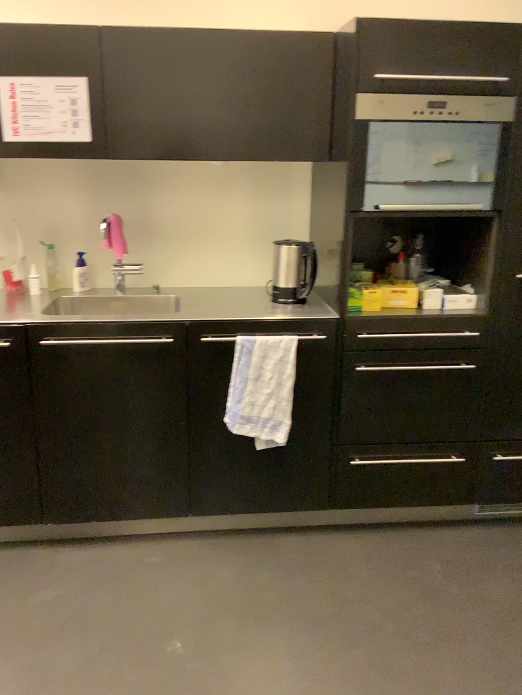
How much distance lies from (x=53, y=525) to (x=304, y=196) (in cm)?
170

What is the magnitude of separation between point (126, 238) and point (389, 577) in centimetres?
172

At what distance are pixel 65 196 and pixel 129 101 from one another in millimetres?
583

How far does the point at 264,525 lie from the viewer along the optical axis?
258 centimetres

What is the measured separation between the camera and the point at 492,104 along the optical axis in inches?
87.4

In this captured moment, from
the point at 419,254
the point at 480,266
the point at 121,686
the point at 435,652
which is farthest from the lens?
the point at 419,254

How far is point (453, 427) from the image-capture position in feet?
8.38

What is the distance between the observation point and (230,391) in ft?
7.72

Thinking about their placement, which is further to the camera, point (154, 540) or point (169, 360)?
point (154, 540)

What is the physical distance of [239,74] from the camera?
91.1 inches

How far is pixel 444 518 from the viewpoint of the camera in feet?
8.82

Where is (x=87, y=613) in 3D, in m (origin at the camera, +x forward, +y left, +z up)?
(2.11, 0.57, -0.87)

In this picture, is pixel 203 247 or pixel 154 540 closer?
pixel 154 540

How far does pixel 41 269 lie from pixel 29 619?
1.41 metres

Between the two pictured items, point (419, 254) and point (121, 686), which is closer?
point (121, 686)

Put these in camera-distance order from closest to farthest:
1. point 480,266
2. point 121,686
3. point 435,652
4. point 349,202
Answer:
1. point 121,686
2. point 435,652
3. point 349,202
4. point 480,266

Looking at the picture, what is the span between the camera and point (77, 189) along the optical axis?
2.70 meters

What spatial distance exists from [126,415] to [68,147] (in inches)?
39.1

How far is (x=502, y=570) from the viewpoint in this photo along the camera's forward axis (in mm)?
2395

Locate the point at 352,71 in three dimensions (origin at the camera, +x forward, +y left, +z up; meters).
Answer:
(2.12, -0.30, 0.91)

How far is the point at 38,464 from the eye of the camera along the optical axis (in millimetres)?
2369

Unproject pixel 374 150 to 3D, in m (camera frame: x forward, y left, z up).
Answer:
(2.21, -0.39, 0.67)

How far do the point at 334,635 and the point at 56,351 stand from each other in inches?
51.8
